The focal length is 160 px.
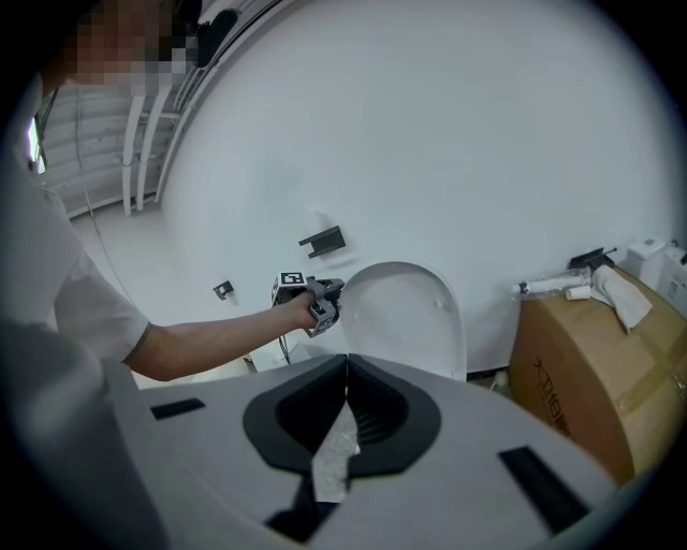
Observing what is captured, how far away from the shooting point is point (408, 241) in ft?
2.01

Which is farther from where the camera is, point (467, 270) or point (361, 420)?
point (467, 270)

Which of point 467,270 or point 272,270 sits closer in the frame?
point 467,270

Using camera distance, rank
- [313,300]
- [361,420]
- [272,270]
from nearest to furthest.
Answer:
1. [361,420]
2. [313,300]
3. [272,270]

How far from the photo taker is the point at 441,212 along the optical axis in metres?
0.53

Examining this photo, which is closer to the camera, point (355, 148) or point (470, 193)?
point (470, 193)

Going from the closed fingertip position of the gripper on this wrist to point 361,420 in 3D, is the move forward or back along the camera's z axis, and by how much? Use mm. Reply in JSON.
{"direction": "back", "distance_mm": 23}

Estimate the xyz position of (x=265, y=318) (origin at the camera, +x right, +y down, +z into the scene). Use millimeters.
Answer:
(-150, 78, 278)

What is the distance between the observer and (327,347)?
1.06 metres

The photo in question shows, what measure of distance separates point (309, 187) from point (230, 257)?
845 millimetres

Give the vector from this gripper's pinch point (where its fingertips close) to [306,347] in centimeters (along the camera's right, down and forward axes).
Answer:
(-29.4, 47.9, 103.7)

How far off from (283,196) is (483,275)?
961 mm

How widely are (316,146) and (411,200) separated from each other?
450 millimetres

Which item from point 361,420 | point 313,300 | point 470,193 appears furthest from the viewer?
point 470,193

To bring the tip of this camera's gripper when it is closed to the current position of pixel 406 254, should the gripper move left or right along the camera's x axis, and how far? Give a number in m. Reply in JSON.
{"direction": "right", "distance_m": 0.251}

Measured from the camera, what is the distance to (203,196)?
918mm

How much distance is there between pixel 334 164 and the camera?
0.58 metres

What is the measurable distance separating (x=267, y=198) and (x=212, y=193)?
58.5 centimetres

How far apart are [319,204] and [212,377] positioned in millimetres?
1766

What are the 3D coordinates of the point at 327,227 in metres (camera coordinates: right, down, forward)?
(-0.083, -0.220, 0.703)

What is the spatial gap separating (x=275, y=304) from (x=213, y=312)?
1920mm

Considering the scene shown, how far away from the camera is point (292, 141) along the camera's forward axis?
580mm

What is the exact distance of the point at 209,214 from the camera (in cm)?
96.3

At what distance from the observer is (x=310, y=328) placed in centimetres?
33.0

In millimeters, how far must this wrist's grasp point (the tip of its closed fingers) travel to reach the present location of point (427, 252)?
616

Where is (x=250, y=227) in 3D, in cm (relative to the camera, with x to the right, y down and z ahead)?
(-57.1, -29.4, 86.4)

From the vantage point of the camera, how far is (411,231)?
59.3 centimetres
